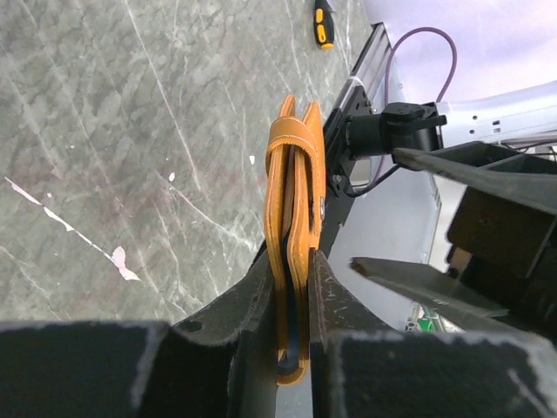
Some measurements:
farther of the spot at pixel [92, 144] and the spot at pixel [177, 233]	The spot at pixel [177, 233]
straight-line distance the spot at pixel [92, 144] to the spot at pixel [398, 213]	635 mm
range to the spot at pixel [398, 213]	781 mm
